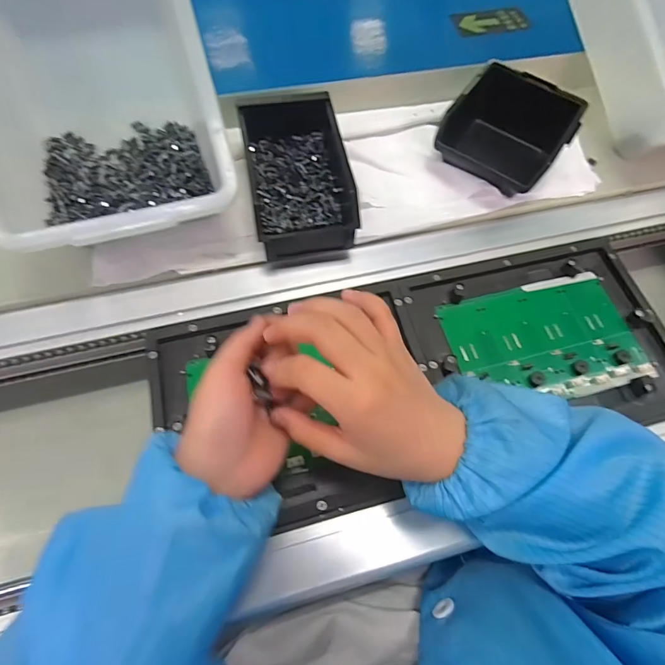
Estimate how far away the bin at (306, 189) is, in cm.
41.0
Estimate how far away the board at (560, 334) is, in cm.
39.0
